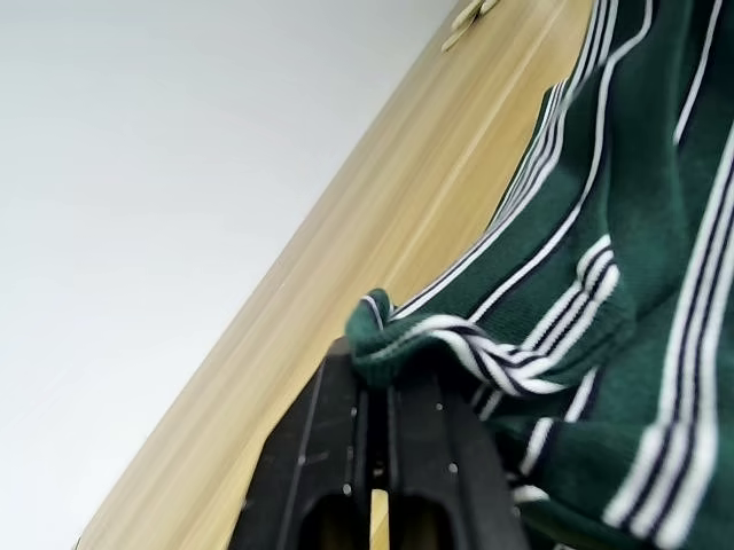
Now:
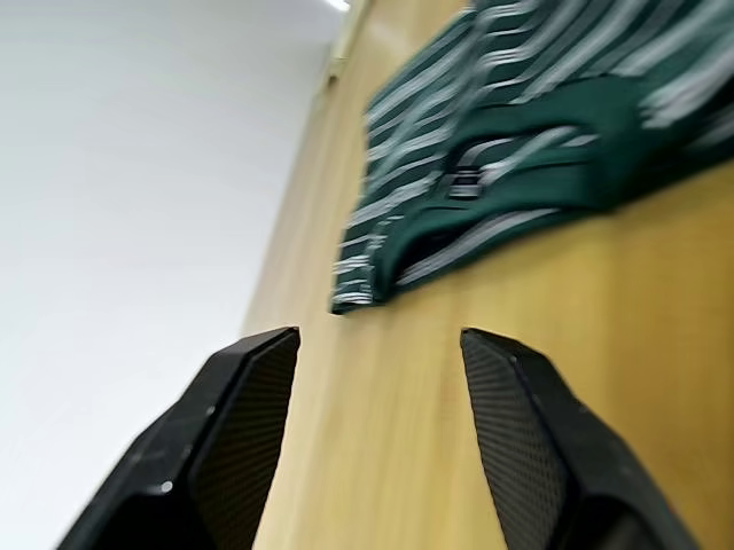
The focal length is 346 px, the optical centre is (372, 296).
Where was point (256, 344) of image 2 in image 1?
on the gripper
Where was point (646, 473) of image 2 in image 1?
on the gripper
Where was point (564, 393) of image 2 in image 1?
on the gripper
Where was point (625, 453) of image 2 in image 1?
on the gripper
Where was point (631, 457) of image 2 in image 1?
on the gripper
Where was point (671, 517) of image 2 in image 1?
on the gripper
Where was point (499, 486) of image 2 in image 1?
on the gripper
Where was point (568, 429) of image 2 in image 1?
on the gripper
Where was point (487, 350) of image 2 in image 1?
on the gripper
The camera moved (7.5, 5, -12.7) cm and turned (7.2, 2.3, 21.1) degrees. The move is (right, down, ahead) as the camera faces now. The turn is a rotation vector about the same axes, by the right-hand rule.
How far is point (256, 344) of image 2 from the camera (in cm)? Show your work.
In image 1: it moves with the camera, so can't triangulate
Depth ~ 7.9 cm
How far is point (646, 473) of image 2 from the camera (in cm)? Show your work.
In image 1: it moves with the camera, so can't triangulate
Depth ~ 5.3 cm
